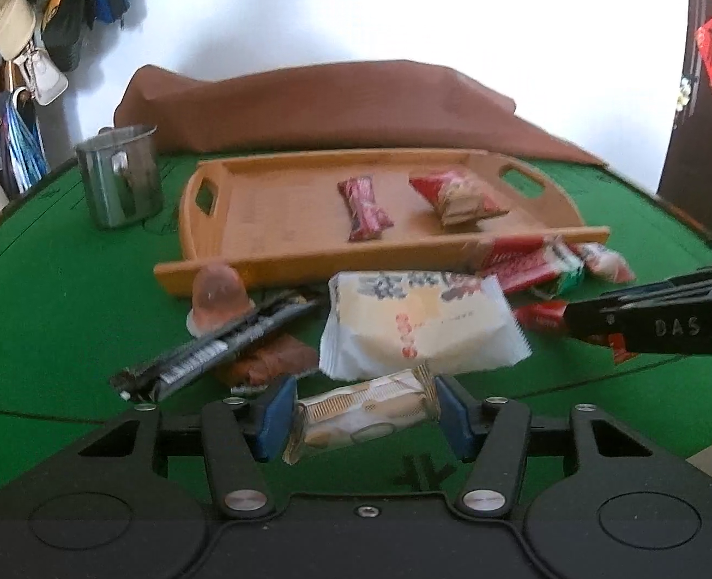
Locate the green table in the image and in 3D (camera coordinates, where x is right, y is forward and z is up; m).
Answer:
(43, 322), at (-0.233, 0.237, -0.025)

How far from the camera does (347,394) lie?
0.15m

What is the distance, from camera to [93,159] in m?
0.32

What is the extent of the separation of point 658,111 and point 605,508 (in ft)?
5.25

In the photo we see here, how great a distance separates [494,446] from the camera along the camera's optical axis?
0.08 metres

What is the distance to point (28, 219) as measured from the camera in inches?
15.61

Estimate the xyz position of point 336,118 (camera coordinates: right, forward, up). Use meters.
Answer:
(-0.032, 0.595, 0.265)

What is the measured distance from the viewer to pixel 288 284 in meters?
0.28

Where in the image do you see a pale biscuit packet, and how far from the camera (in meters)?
(364, 417), 0.139 meters

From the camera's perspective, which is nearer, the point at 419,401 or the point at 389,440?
the point at 419,401

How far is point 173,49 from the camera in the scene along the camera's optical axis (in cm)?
87.2

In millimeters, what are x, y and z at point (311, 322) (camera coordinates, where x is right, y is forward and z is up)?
(-27, 247, -20)

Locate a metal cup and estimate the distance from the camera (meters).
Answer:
[119, 180], 0.324 meters

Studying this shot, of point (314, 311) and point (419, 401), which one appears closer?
point (419, 401)

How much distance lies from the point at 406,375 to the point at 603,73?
52.87 inches

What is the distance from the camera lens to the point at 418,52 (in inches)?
37.42

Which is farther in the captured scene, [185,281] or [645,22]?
[645,22]

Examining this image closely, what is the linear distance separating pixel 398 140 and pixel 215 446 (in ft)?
1.91

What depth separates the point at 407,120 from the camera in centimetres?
60.4

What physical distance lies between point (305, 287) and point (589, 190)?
45.9cm
